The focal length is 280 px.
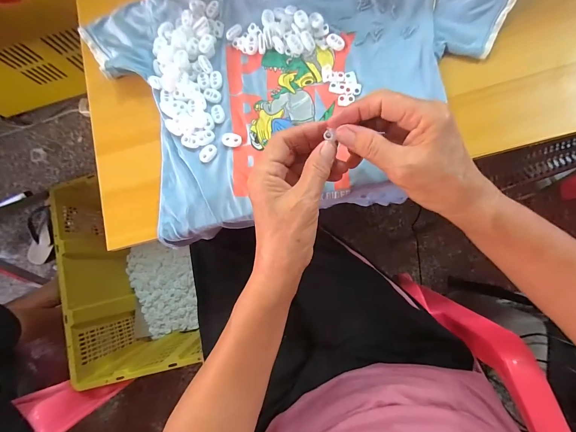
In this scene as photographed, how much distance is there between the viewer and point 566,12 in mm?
312

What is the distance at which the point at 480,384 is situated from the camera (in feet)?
1.109

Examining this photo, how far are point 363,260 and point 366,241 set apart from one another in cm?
38.5

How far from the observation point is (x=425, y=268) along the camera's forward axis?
0.786 m

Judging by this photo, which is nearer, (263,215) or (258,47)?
(263,215)

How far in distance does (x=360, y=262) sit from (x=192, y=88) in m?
0.353

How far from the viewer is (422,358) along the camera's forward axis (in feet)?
1.298

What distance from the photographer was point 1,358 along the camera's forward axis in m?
0.792

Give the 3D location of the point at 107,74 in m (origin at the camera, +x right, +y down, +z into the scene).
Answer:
(-0.216, -0.170, 0.335)

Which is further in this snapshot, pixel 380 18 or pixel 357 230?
pixel 357 230

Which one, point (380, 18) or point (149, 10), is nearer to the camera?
point (380, 18)

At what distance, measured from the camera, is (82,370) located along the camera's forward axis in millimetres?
627

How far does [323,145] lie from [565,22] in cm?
32.4

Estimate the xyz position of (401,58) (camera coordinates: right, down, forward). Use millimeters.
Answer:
(130, -180, 321)

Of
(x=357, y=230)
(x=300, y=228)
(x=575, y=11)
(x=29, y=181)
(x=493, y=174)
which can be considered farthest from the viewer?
(x=29, y=181)

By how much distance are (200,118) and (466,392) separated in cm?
44.4

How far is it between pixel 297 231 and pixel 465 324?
0.333 m

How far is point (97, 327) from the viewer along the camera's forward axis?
0.702m

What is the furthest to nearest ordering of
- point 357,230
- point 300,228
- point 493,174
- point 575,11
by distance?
point 357,230
point 493,174
point 575,11
point 300,228

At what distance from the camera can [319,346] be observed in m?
0.422

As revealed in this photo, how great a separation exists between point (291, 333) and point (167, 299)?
0.531 meters

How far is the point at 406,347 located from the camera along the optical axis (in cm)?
40.8

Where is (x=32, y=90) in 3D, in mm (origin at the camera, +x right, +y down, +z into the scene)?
(-926, -456, 1018)
